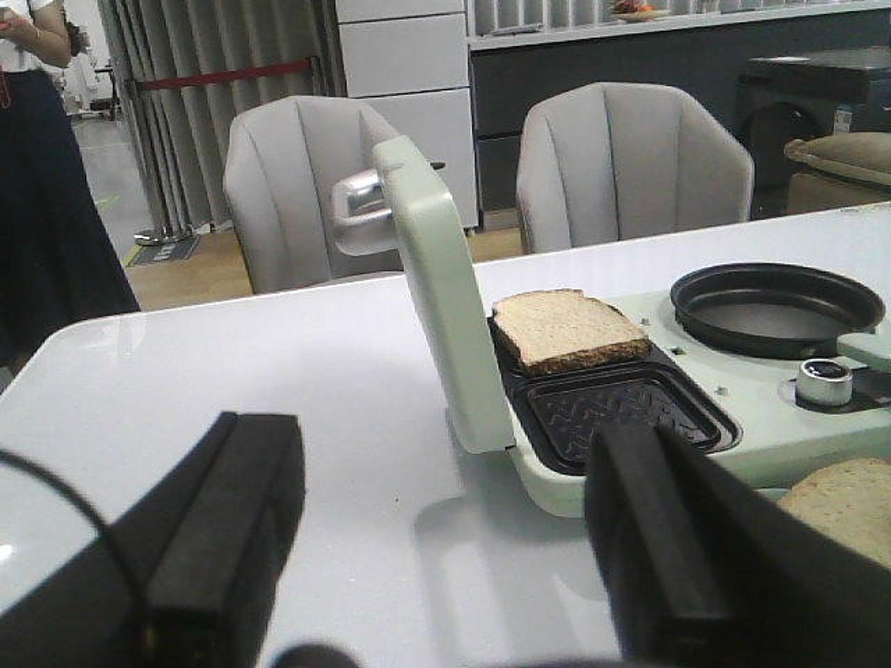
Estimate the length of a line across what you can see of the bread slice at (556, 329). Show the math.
Physical size ≈ 10.8 cm
Endpoints: (502, 339), (625, 318)
Size in pixels = √((625 − 502)² + (339 − 318)²) = 125 px
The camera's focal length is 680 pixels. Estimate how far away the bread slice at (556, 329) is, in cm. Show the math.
Depth = focal length × physical size / size in pixels = 680 × 10.8 / 125 = 58.8 cm
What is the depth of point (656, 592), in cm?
8.6
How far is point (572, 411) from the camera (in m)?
0.50
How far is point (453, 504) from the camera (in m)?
0.50
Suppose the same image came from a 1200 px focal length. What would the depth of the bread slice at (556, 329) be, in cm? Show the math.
Depth = focal length × physical size / size in pixels = 1200 × 10.8 / 125 = 103.7 cm
